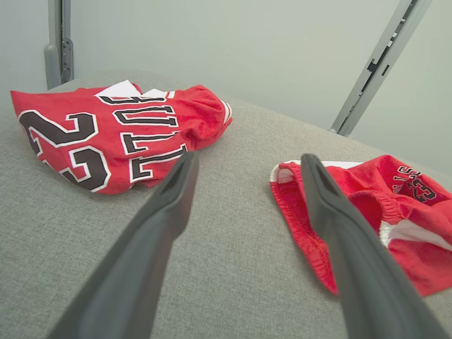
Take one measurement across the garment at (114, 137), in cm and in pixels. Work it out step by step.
True size ≈ 19.3 cm
Endpoints: (30, 145), (225, 128)
Size in the image = √((225 − 30)² + (145 − 128)²) = 196 px
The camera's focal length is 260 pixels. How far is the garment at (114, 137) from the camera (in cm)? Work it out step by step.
Depth = focal length × true size / size in the image = 260 × 19.3 / 196 = 25.6 cm
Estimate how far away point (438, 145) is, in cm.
88.7
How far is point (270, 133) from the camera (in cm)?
42.3
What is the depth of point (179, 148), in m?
0.251
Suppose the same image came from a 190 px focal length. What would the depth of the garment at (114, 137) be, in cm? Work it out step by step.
Depth = focal length × true size / size in the image = 190 × 19.3 / 196 = 18.7 cm
